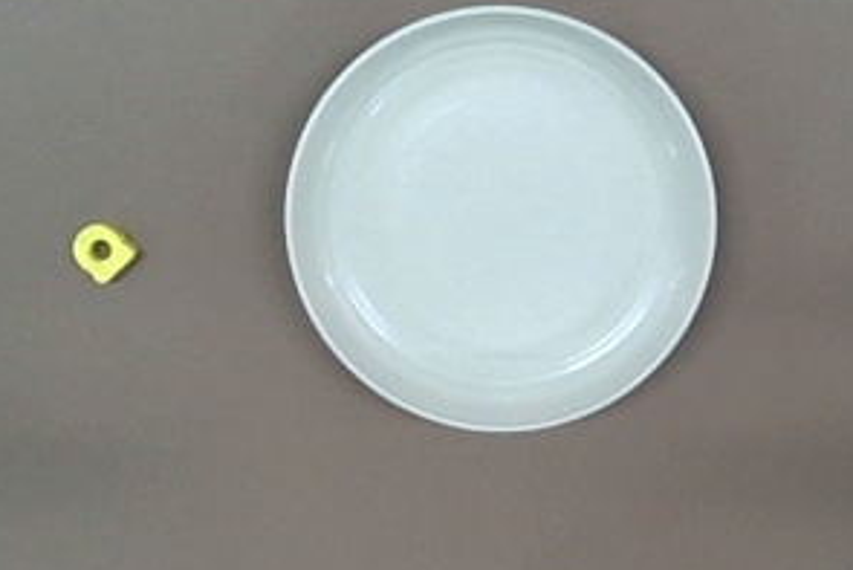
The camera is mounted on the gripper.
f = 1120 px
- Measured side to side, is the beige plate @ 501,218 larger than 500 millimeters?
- no
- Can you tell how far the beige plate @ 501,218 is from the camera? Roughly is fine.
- Its depth is about 536 millimeters.
